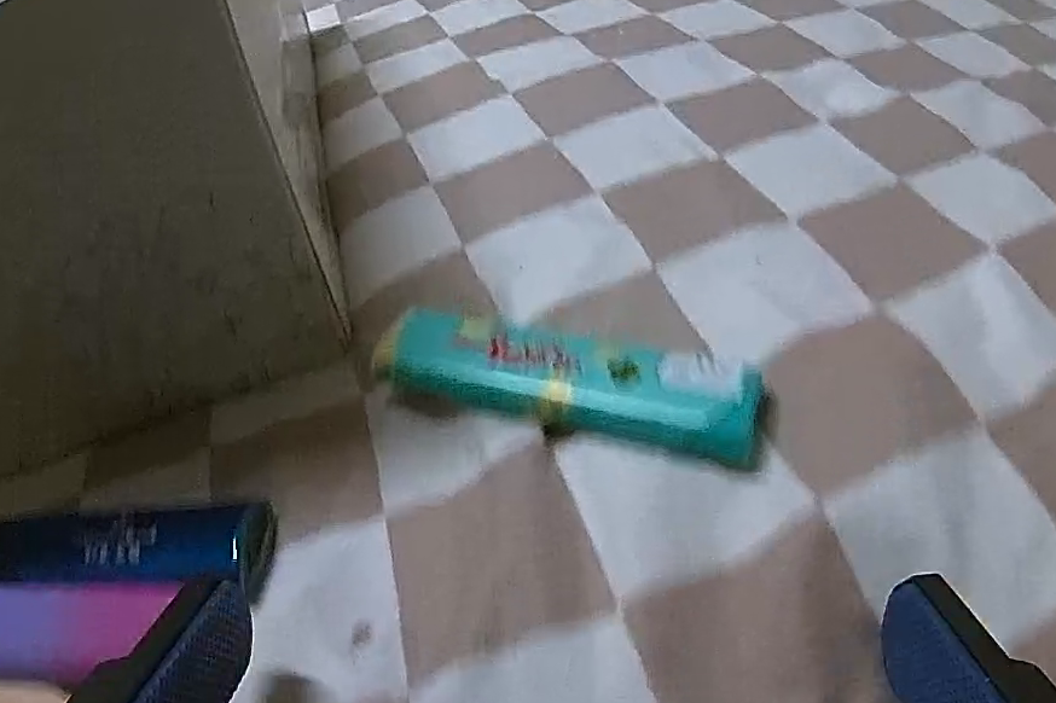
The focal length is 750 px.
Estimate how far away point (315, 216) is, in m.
0.178
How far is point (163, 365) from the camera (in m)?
0.164
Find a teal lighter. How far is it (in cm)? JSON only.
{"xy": [695, 404], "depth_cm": 13.5}
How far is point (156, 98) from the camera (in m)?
0.122
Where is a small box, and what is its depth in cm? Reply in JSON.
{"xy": [51, 236], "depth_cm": 13.0}
